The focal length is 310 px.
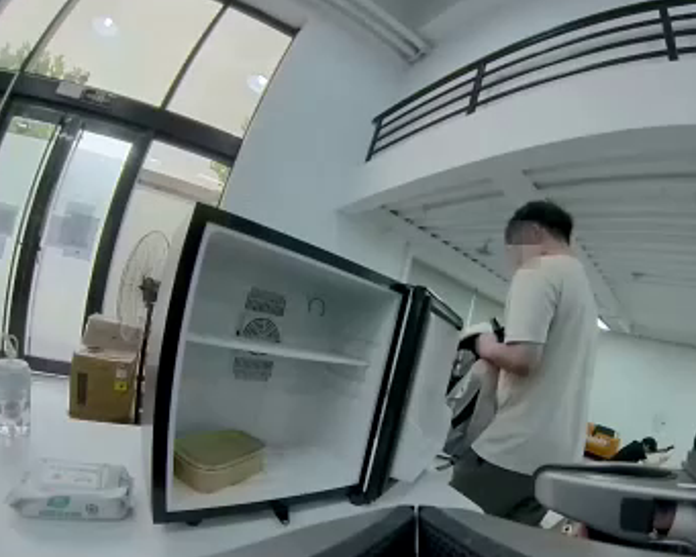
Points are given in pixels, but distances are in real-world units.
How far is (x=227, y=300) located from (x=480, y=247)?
3.939 meters

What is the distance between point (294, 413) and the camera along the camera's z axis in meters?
0.707

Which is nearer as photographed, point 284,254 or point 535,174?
point 284,254

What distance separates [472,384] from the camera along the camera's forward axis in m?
0.922

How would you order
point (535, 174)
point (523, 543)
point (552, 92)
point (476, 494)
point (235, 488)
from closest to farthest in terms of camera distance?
point (523, 543) → point (235, 488) → point (476, 494) → point (552, 92) → point (535, 174)

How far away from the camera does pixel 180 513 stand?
36.2 cm

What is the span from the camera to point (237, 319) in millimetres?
641

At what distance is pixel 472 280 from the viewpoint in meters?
4.629

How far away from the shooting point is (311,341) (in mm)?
733

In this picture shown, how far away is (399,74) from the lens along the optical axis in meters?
3.948

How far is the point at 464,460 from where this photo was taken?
812 millimetres

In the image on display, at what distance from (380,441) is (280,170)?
10.559 ft

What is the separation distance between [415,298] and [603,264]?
3.669 m

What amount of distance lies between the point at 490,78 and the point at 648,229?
75.23 inches

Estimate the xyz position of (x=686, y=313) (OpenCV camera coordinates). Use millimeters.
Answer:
(4654, 180, 2745)

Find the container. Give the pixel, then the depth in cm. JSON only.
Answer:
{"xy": [221, 458], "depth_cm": 45.6}

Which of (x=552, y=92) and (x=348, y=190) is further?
(x=348, y=190)

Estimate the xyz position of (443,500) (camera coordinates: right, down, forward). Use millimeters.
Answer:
(226, 555, 613)
